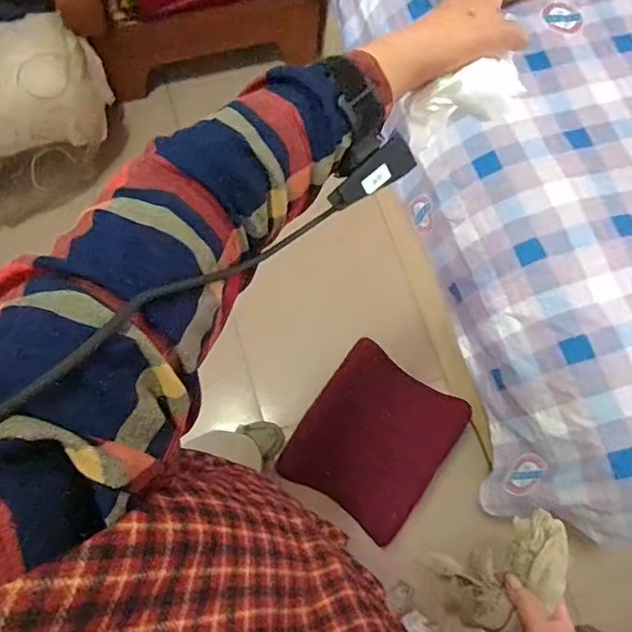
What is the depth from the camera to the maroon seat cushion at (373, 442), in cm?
113.3
